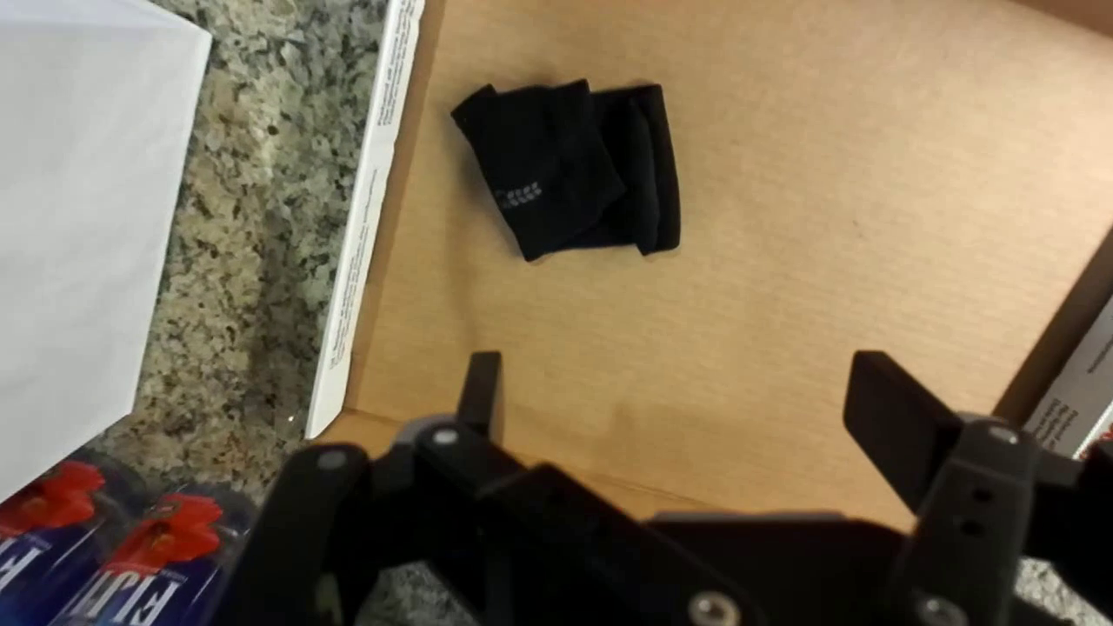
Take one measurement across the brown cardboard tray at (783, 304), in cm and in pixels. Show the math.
Real span ≈ 38.4 cm
Edges: (380, 235), (1081, 270)
Span in the image = √((1081 − 380)² + (270 − 235)²) = 702 px
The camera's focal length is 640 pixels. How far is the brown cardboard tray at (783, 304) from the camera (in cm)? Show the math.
Distance = focal length × real span ÷ span in the image = 640 × 38.4 ÷ 702 = 35.0 cm
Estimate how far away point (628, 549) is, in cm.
7.9
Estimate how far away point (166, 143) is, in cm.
31.0
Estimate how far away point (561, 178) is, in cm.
31.2
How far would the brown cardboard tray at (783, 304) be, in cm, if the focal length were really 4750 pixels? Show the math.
Distance = focal length × real span ÷ span in the image = 4750 × 38.4 ÷ 702 = 259.8 cm
